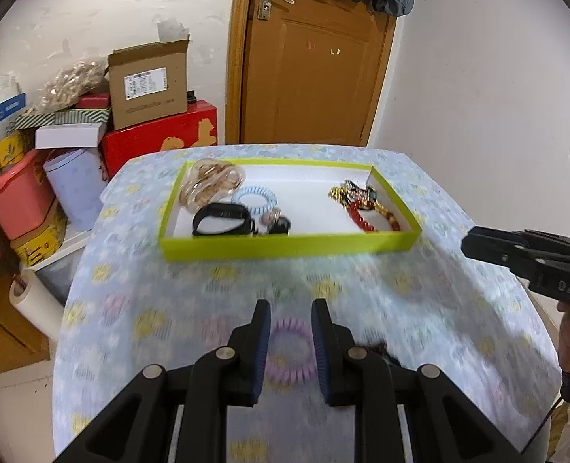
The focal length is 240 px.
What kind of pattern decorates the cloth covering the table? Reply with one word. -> Floral
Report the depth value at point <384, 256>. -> 0.256 m
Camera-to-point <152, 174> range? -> 0.339 m
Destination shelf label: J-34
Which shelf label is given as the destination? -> The destination shelf label is J-34.
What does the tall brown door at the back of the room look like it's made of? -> Wood
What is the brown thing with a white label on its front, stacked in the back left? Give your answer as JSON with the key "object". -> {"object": "cardboard box"}
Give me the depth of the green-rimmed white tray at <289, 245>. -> 0.226 m
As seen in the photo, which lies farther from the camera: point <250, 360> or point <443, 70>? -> point <443, 70>
